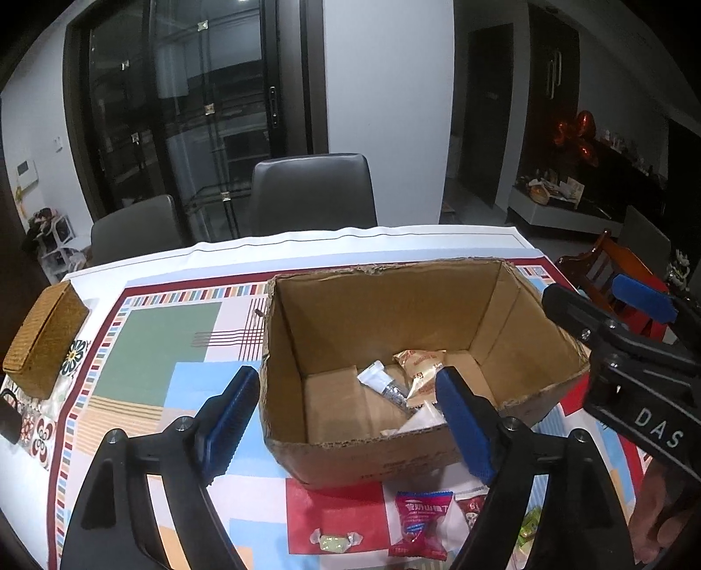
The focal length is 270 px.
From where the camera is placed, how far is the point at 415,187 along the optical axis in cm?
125.6

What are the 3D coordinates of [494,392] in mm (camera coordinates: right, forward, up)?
(174, 271, -111)

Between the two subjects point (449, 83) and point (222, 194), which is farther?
point (222, 194)

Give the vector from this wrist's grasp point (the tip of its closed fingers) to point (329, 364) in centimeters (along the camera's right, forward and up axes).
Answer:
(-2.1, 17.1, -4.0)

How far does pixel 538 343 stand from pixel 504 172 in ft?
8.653

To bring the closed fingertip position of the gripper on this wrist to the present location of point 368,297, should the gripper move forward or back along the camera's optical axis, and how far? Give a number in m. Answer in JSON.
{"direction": "forward", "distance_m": 0.115}

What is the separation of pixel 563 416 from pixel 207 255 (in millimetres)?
702

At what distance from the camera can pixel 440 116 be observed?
0.999 meters

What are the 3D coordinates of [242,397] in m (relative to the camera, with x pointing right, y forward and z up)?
(-0.040, 0.093, -0.038)

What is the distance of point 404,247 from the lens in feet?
1.720

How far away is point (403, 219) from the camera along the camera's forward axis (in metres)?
1.373

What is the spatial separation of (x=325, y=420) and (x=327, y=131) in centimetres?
116.7

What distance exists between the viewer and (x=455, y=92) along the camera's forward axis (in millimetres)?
2376

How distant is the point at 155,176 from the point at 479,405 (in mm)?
1780

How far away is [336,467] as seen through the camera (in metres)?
0.144

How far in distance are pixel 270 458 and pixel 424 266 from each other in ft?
0.808

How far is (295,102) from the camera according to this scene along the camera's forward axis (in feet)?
3.270

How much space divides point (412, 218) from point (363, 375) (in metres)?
1.243

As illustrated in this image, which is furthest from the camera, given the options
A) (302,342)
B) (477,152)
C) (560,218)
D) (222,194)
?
(477,152)

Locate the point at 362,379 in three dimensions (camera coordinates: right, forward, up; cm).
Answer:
(1.7, 29.5, -9.1)

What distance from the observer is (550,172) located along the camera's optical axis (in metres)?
1.758

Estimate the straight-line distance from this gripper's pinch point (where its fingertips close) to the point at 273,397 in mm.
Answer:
56

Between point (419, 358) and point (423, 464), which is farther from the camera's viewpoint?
point (419, 358)

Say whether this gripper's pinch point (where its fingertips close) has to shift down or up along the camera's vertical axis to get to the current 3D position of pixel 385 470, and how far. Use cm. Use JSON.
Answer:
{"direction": "down", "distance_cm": 9.3}

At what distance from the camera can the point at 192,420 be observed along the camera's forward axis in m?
0.072

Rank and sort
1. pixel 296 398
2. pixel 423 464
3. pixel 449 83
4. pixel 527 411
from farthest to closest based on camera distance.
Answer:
1. pixel 449 83
2. pixel 296 398
3. pixel 423 464
4. pixel 527 411
